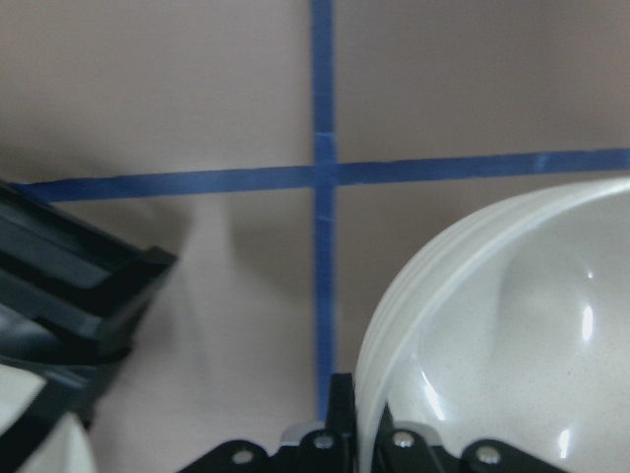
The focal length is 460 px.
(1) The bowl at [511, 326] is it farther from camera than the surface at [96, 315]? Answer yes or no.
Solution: yes
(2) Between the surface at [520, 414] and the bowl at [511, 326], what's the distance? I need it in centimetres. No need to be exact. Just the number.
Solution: 4
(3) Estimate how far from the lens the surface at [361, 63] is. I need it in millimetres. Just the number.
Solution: 199
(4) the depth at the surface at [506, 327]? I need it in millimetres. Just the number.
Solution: 204
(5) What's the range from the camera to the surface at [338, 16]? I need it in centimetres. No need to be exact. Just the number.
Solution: 19
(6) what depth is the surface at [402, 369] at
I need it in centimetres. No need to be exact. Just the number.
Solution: 19
